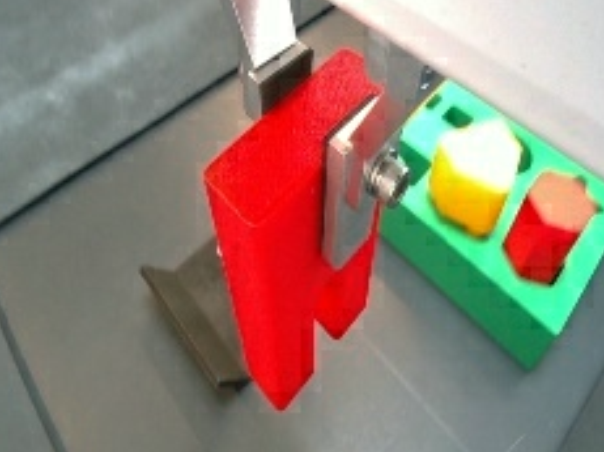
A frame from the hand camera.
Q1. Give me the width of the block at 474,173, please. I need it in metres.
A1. I'd say 0.062 metres.

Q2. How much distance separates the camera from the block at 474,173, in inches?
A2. The depth is 12.9 inches.

